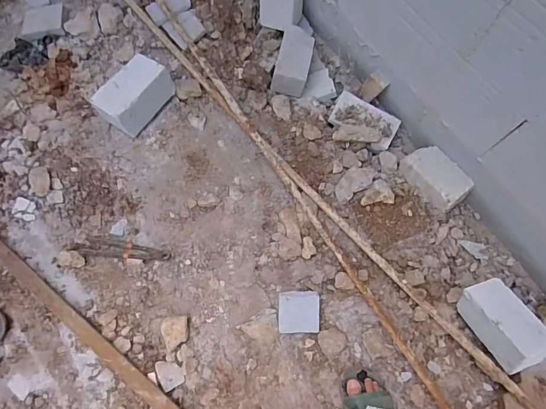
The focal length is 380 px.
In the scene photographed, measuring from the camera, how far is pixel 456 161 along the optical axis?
107.8cm

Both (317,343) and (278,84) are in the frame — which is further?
(278,84)

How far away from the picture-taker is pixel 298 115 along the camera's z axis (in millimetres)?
1133

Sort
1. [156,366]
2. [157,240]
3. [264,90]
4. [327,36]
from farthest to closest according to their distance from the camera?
[327,36] → [264,90] → [157,240] → [156,366]

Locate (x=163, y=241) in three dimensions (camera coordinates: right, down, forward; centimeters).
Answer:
(-29.9, 10.1, 105.0)

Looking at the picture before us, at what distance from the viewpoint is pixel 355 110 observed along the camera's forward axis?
1154 millimetres

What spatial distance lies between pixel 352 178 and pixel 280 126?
261mm

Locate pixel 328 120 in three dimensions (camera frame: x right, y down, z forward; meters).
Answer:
(0.171, -0.259, 1.176)

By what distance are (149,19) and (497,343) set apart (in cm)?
137.0

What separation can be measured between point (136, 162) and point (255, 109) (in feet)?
1.266

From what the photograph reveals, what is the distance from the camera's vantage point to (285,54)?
117.5cm

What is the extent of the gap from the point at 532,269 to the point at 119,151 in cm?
122.1

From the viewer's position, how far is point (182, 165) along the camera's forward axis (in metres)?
1.112

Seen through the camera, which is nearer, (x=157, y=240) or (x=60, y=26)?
(x=157, y=240)

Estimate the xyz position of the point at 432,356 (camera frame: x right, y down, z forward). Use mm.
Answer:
(407, 387, 979)

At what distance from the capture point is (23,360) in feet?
3.029

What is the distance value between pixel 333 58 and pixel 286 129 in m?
0.358

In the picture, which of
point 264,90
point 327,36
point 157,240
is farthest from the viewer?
point 327,36

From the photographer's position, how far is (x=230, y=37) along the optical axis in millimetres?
1289

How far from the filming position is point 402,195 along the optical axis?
1151 mm

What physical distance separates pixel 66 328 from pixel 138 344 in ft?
0.597

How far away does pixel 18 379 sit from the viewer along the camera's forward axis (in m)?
0.909

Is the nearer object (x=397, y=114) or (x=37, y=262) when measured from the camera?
(x=37, y=262)
